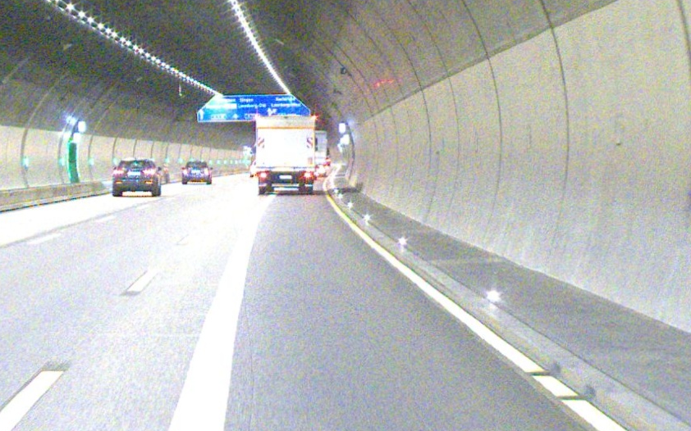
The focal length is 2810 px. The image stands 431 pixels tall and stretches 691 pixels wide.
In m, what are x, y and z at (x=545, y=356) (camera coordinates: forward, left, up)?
(21.53, -1.52, -1.07)

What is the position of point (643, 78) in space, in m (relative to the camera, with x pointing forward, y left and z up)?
(28.86, -3.05, 1.40)

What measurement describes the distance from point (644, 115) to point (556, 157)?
922 centimetres

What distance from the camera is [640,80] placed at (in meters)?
29.2

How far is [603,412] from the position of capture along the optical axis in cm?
1699

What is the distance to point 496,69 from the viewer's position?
47640 millimetres

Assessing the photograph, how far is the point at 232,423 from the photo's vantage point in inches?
635

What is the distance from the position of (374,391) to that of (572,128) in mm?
18389

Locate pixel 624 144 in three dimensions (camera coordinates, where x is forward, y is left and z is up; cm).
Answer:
(3077, -305, 77)

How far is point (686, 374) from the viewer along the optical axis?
61.3ft

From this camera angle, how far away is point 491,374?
19.7m

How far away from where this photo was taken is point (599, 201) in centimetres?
3257

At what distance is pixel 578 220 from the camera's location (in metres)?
34.6

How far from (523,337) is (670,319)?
128cm

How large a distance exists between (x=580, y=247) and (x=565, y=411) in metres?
16.3

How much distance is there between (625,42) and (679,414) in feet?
46.4

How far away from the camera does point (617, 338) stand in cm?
2227
